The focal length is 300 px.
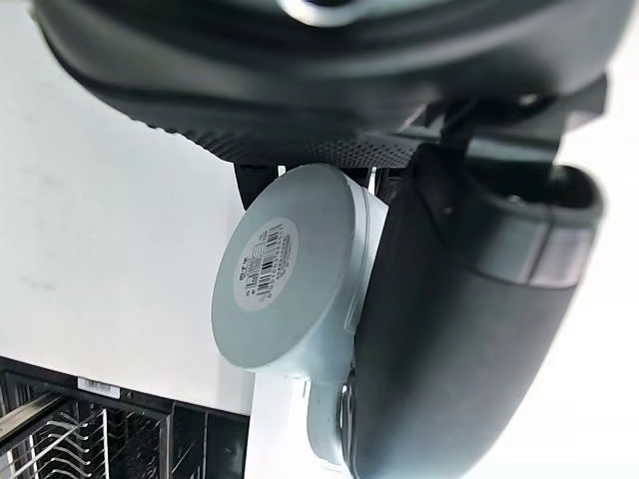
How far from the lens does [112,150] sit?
0.293m

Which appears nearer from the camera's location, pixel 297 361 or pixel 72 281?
pixel 297 361

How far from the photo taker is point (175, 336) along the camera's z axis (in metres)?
0.327

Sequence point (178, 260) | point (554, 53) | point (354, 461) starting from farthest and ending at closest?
point (178, 260) → point (354, 461) → point (554, 53)

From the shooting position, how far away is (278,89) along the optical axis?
0.045 m

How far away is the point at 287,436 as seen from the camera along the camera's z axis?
0.963ft

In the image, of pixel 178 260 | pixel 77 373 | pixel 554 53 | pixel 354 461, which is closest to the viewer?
pixel 554 53

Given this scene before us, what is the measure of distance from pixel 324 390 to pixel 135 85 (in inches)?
3.14

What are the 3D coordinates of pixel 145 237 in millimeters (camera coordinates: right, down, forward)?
(-194, -18, 307)

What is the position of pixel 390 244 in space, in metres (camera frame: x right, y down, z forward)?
(0.011, -0.002, 0.059)

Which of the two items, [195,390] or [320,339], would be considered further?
[195,390]

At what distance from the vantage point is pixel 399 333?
0.054m

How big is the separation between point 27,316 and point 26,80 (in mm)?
267

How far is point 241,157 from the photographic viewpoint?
0.090m

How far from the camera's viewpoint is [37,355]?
0.366 meters

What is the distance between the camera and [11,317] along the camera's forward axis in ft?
1.178

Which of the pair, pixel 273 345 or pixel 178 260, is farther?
pixel 178 260

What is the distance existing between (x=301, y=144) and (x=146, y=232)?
0.953ft

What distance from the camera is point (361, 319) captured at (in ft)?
0.231

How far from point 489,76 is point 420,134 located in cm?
1.4

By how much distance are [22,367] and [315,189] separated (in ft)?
1.708

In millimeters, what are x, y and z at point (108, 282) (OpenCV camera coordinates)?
(-247, 31, 326)

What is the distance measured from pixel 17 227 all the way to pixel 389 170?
435 mm
